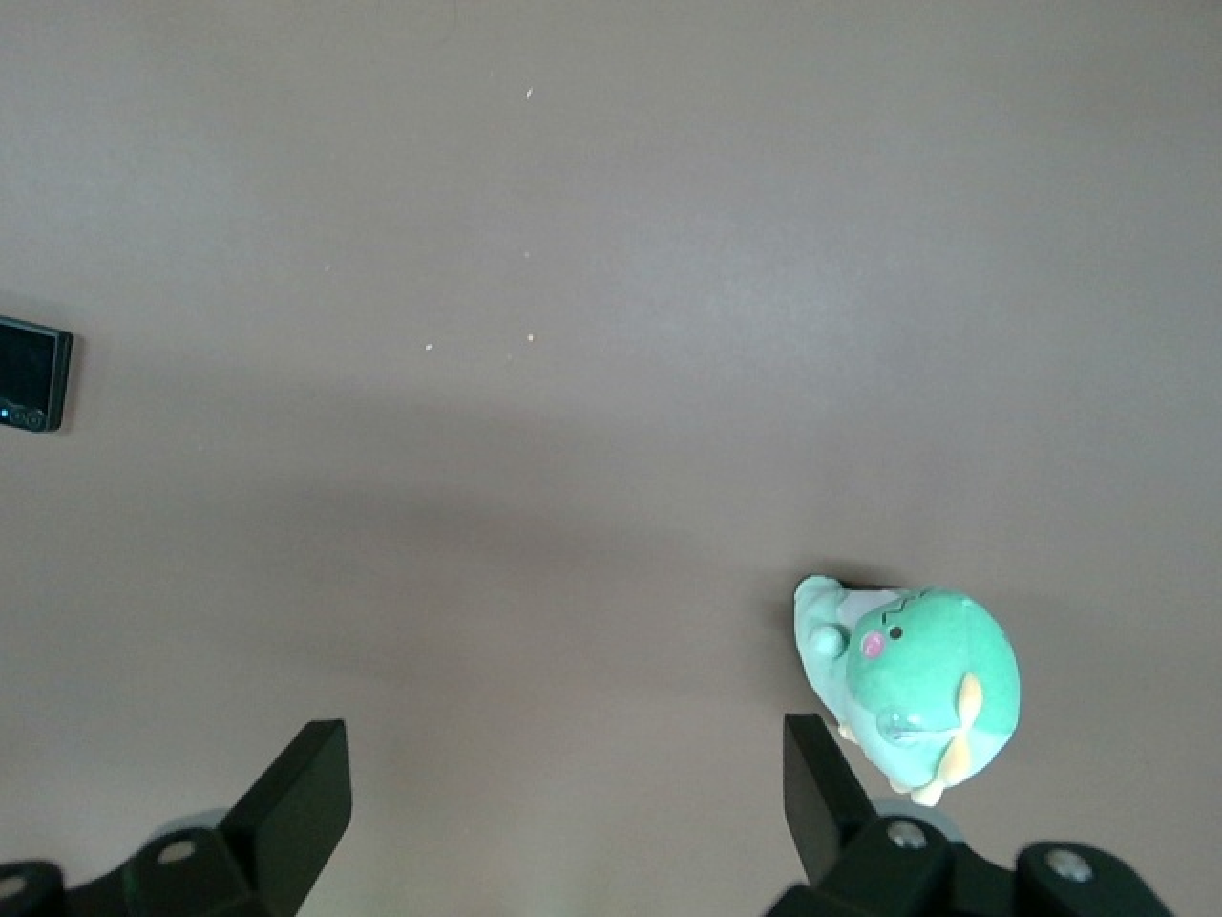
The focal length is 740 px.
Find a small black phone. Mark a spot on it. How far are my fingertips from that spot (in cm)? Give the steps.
Where the fingertips would meet: pixel (567, 730), depth: about 16.4 cm
Small black phone: pixel (35, 352), depth: about 56.8 cm
Ahead = object depth - fingertip depth = 56.8 - 16.4 = 40.4 cm
Right of the fingertips: about -44.0 cm
Down from the fingertips: about -14.4 cm
Total distance = sqrt(ahead^2 + right^2 + down^2) = sqrt(40.4^2 + (-44.0)^2 + (-14.4)^2) = 61.4 cm
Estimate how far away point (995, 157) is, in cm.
54.3
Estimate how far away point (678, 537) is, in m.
0.596
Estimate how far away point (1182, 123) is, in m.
0.536
